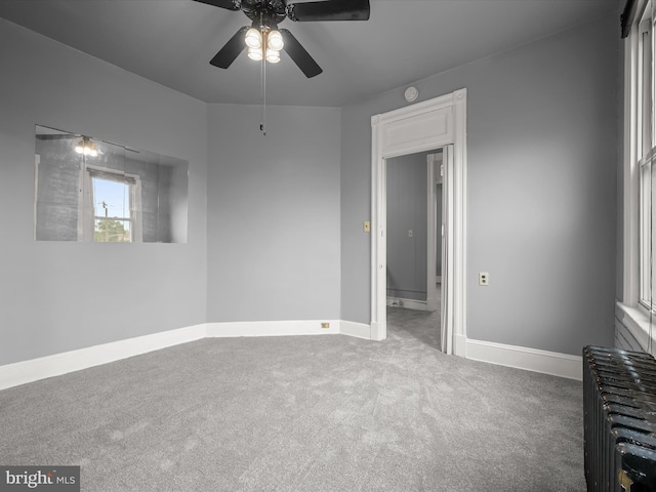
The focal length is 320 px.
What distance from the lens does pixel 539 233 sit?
2.71 meters

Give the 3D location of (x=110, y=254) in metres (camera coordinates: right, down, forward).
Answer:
(-2.09, 0.08, 3.03)

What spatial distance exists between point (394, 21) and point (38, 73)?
2905 mm

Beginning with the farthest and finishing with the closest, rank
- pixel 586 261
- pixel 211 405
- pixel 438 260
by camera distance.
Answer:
pixel 438 260 → pixel 586 261 → pixel 211 405

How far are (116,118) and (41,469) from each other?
289 centimetres

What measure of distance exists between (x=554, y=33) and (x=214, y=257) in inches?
158

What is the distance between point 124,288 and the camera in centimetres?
314

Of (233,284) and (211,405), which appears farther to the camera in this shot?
(233,284)

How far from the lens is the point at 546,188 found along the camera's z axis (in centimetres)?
268

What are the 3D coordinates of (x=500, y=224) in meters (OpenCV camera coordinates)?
(1.58, -0.19, 2.90)

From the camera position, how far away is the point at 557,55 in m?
2.62

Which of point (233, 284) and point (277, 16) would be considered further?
point (233, 284)

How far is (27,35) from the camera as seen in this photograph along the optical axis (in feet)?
8.30

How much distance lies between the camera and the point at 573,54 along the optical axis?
2545 mm

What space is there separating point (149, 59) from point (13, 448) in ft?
10.1

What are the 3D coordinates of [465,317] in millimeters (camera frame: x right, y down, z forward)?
(1335, 690, 3064)

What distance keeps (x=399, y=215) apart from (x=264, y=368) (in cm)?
388

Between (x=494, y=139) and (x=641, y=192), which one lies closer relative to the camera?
(x=641, y=192)

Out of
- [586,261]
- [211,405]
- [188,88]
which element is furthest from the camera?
[188,88]

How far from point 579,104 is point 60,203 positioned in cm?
436

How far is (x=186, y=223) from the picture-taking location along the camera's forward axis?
3.69 meters

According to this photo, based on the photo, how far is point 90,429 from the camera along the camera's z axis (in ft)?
6.02

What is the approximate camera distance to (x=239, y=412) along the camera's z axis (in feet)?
6.63
